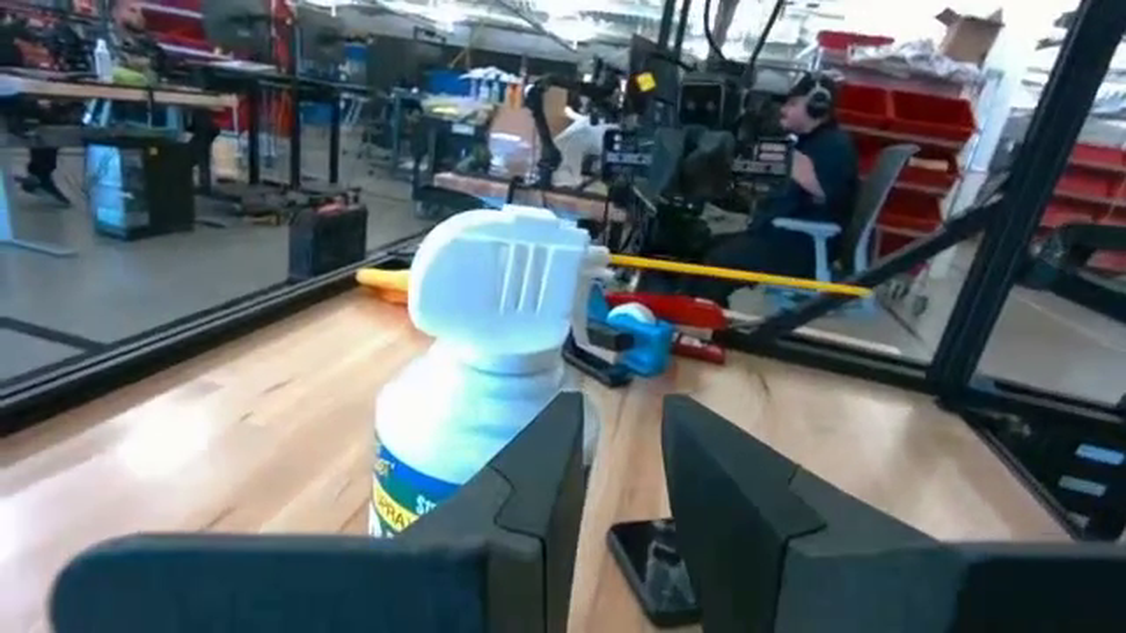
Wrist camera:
- Quick check: is the white cap at (505,266) too wide for fingers that open to 2.3 cm? (yes/no)
- yes
- The black phone is the goal; which way does the white cap at (505,266) move relative to the camera: farther or closer?
- farther
- Direction in the image for moving the white cap at (505,266) to the black phone? Answer up or down.
- down
